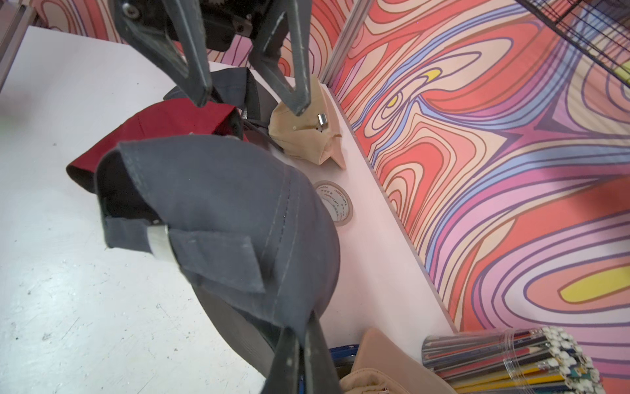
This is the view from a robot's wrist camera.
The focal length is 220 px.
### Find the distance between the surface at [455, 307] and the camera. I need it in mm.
483

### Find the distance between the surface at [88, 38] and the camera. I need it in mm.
464

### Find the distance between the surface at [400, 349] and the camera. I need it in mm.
372

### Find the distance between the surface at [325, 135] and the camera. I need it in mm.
447

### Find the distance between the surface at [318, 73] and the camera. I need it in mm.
761

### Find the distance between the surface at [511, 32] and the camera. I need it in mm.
382

